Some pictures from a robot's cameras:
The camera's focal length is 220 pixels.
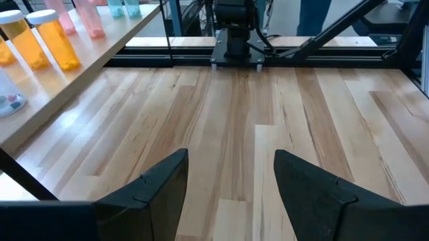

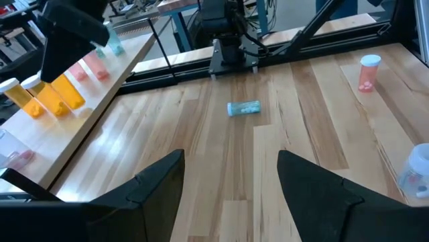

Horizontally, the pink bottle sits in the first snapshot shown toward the left.
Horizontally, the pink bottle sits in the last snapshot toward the right.
